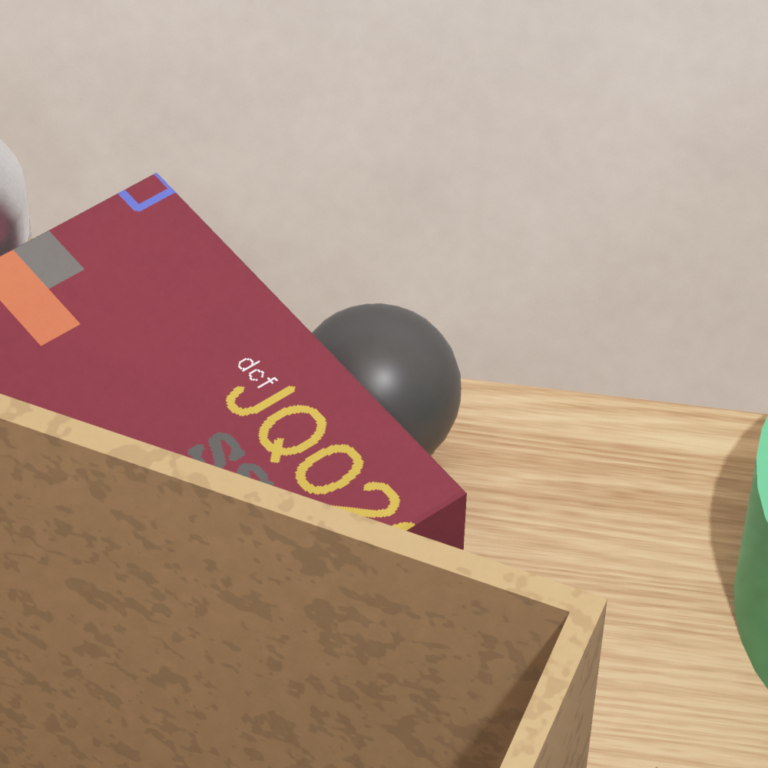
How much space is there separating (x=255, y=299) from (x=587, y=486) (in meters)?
0.109

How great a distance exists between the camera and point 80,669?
0.496 m

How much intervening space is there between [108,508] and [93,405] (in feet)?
0.583

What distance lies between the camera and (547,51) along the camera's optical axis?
113.4 cm

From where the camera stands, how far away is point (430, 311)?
4.133ft

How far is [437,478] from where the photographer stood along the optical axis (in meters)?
0.622

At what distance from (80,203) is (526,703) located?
2.653 feet

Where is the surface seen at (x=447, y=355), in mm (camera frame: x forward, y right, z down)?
(702, 15, -6)

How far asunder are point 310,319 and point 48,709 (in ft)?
2.522

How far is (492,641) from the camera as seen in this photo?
0.443 meters

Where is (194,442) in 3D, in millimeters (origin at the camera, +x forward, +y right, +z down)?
(627, -39, 12)

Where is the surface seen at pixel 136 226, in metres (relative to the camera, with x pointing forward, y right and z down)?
(0.664, -0.054, -0.034)

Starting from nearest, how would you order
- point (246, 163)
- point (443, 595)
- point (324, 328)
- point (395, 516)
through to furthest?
point (443, 595)
point (395, 516)
point (324, 328)
point (246, 163)

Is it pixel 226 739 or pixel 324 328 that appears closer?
pixel 226 739

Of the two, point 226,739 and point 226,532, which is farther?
point 226,739

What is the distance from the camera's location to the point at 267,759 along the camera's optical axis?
0.494 metres

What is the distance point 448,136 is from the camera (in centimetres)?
117.7

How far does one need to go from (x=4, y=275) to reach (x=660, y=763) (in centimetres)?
17.8

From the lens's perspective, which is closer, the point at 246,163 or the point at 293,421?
the point at 293,421

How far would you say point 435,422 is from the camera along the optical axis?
0.698m

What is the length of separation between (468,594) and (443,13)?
71.0cm

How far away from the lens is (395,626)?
1.475ft

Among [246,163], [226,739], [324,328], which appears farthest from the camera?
[246,163]
